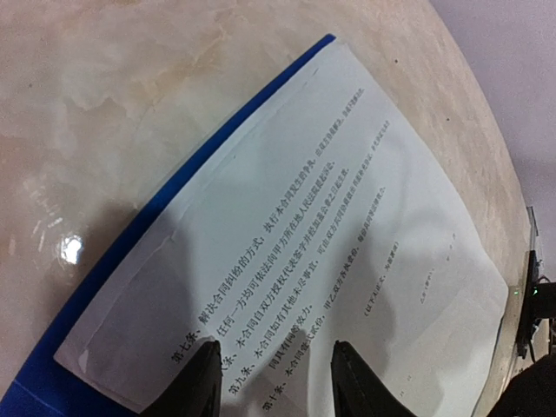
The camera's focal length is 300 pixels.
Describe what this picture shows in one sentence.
A gripper's two dark fingers are over a white page printed with Chinese text, which lies on something blue on a shiny beige surface.
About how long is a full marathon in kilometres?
About 42 km
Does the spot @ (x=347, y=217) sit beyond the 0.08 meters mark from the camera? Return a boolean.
True
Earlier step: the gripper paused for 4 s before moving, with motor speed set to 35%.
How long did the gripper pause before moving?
4 s
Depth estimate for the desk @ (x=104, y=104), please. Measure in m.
0.091 meters
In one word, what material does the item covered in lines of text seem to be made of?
Paper
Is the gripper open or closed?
It is open
